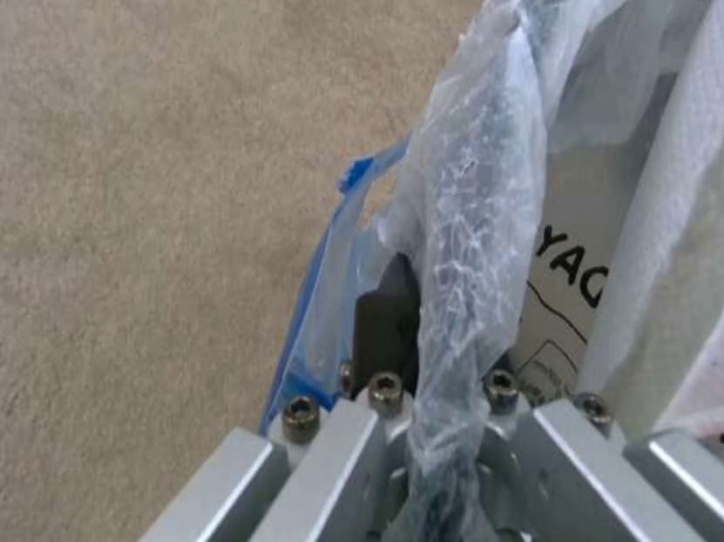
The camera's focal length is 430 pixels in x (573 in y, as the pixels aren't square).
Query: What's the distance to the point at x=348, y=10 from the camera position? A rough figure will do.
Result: approx. 0.53 m
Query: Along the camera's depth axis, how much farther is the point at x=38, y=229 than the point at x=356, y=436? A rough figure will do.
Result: approx. 0.26 m
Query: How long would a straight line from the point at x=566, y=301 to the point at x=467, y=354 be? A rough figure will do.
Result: approx. 0.16 m
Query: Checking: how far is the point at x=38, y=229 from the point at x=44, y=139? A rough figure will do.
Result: approx. 0.07 m
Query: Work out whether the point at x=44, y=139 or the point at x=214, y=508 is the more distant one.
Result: the point at x=44, y=139
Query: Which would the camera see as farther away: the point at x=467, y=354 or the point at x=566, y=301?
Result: the point at x=566, y=301
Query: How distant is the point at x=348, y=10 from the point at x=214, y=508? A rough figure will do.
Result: approx. 0.54 m
